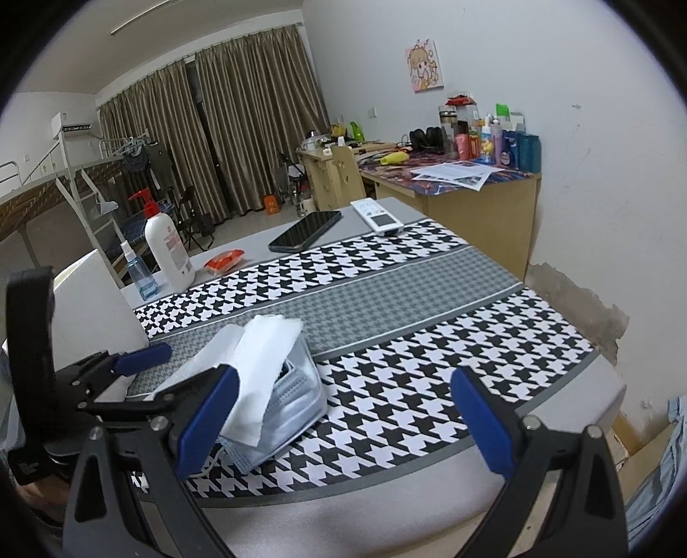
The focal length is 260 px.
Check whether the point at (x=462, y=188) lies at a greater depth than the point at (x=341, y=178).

no

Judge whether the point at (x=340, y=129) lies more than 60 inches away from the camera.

yes

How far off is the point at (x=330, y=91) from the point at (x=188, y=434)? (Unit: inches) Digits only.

141.6

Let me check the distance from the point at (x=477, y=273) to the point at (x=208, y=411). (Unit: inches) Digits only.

12.6

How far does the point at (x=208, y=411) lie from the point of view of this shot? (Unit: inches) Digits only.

3.1

